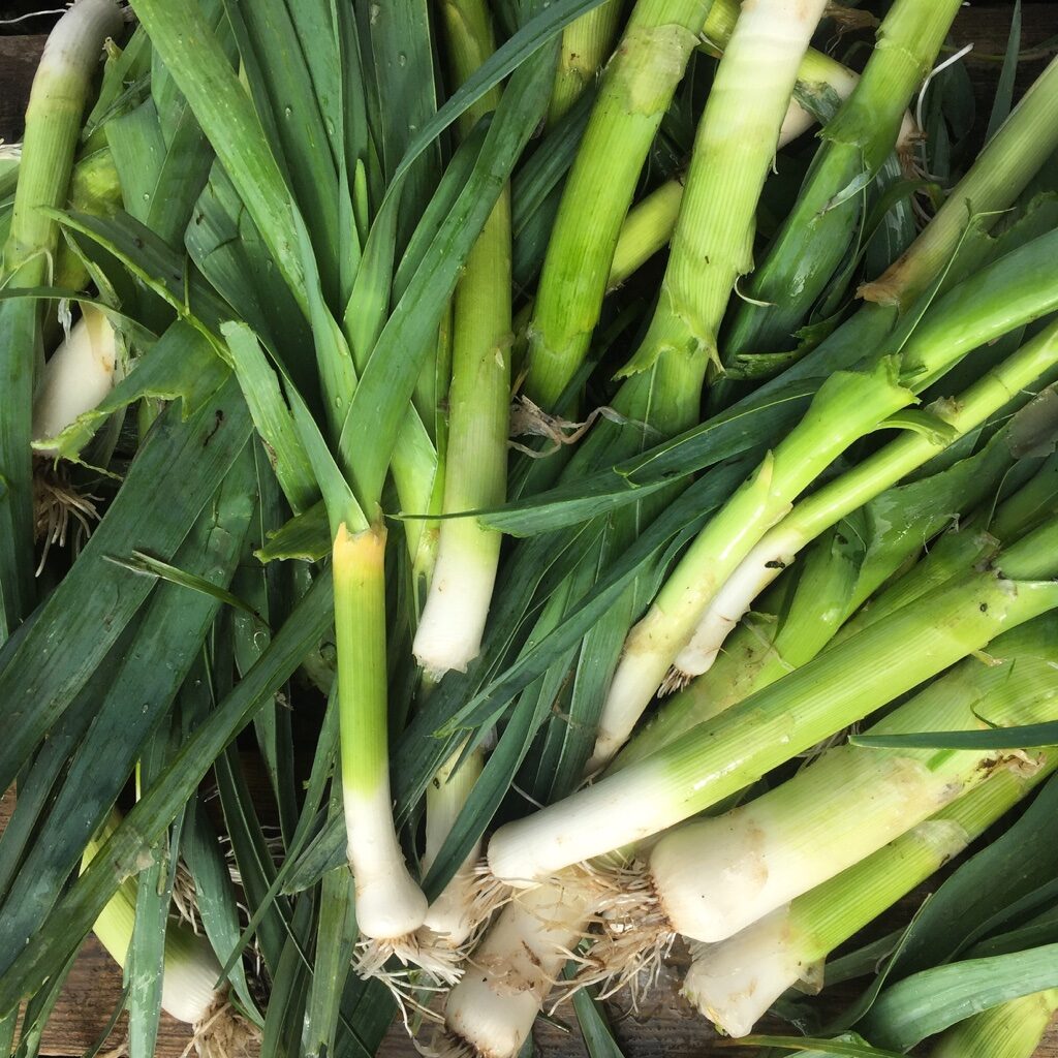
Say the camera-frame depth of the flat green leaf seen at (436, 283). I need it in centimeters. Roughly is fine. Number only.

63

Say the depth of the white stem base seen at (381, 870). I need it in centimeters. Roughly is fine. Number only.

66

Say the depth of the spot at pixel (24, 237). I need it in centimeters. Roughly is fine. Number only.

72

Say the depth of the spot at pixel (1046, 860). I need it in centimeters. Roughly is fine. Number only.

71

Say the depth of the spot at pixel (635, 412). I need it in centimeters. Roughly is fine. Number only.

68

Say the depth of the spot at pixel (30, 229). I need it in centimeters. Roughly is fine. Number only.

72

